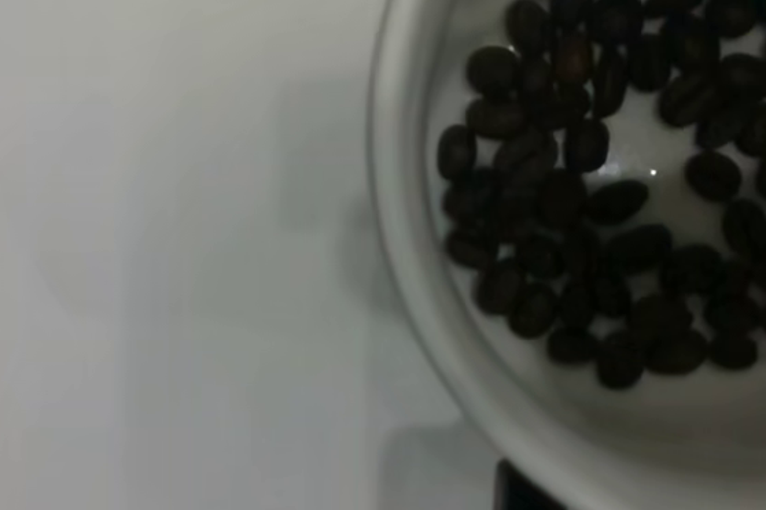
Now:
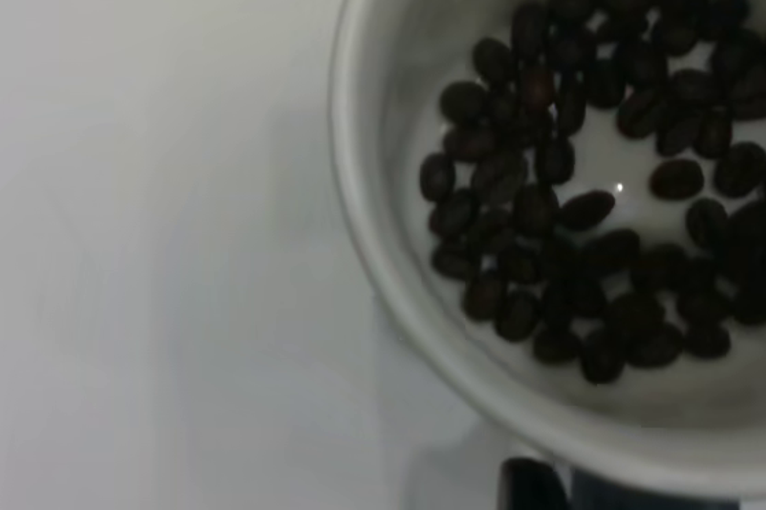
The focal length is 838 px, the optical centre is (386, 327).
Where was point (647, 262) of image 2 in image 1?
moved
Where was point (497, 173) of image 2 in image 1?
moved
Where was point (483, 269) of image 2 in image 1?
moved
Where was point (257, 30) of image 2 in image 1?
out of view
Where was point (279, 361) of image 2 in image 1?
out of view
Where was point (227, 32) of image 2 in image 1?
out of view
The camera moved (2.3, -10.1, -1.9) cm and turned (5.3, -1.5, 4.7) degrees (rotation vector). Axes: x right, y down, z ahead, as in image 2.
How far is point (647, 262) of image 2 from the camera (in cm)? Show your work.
Match in image 1: it moved, so can't triangulate
Depth ≈ 18.0 cm
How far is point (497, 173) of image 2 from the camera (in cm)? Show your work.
Match in image 1: it moved, so can't triangulate
Depth ≈ 18.3 cm
